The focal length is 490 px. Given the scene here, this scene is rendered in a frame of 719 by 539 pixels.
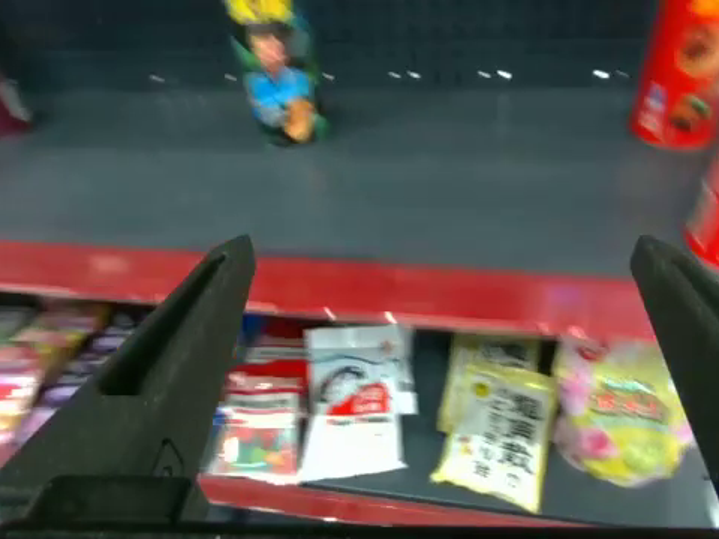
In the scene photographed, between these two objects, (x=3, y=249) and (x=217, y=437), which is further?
(x=217, y=437)

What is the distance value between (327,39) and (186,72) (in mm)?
178

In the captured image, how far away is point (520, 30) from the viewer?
47.8cm

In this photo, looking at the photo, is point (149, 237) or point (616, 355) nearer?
point (149, 237)

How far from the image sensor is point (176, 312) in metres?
0.099

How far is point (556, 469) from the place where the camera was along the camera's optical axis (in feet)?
2.014

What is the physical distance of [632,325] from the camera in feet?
0.965

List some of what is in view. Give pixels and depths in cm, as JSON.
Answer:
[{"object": "grey shelf board", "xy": [448, 178], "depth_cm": 39.5}]

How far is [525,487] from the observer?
1.942ft

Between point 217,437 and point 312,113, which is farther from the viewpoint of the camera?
point 217,437

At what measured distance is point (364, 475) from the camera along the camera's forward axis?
64.3 cm

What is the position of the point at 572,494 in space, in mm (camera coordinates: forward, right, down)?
(593, 266, 281)

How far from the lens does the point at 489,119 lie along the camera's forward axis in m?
0.465

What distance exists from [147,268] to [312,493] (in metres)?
0.417

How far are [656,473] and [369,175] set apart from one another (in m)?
0.512

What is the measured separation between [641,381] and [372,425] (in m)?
0.339

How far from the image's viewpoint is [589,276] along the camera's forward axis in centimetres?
29.0

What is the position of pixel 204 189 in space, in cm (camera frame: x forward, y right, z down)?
(42.7, -12.8, -6.7)
